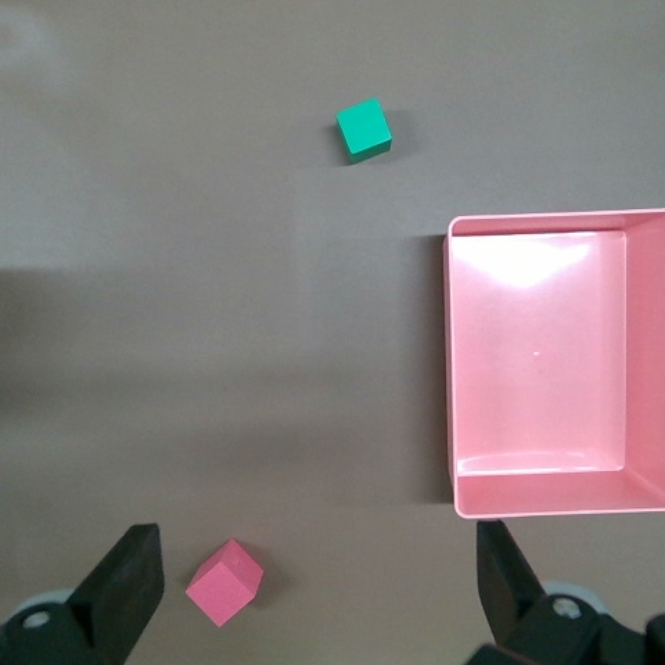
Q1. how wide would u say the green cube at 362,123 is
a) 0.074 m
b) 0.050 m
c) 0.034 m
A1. b

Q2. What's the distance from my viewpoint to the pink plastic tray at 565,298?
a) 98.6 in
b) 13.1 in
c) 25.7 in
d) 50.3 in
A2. c

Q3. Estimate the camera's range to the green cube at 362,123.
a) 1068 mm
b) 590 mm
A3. b

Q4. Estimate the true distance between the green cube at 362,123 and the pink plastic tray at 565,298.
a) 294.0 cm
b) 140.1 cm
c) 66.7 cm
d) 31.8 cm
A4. d

